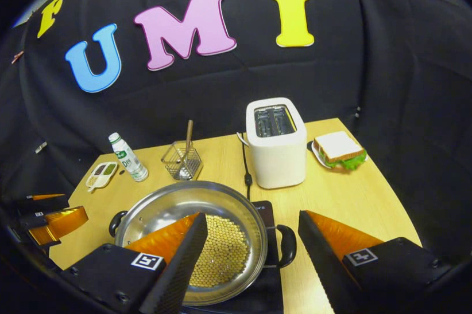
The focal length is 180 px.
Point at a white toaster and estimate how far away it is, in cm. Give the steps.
Location: (277, 142)
Endpoints: (249, 147), (307, 138)
Size in the image = sqrt((307 - 249)^2 + (147 - 138)^2) = 59 px
Real size ≈ 11.9 cm
Distance = focal length * real size / size in the image = 180 * 11.9 / 59 = 36.3 cm
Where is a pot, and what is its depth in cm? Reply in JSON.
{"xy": [180, 200], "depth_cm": 32.5}
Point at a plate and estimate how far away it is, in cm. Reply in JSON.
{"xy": [319, 159], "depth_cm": 48.9}
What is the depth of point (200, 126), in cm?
83.7
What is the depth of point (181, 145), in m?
0.632
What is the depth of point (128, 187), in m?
0.529
